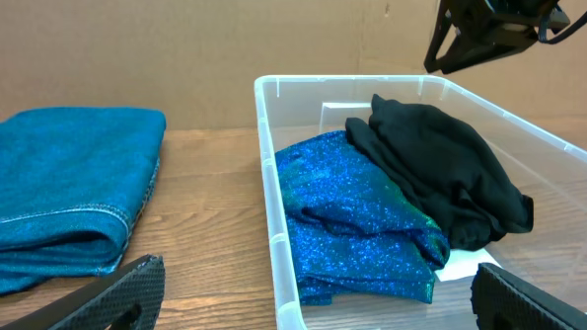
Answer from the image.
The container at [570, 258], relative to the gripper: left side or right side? right
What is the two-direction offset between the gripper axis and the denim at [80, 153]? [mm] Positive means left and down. (+286, +88)
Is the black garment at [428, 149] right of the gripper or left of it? right
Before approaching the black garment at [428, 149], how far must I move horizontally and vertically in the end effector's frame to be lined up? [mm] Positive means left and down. (-121, +70)
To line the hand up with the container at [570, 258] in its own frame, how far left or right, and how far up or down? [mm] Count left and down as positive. (-243, +145)
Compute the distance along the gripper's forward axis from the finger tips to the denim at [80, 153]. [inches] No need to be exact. 11
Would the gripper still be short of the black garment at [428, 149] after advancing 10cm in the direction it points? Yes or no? Yes
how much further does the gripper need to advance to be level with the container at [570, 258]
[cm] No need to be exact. 16
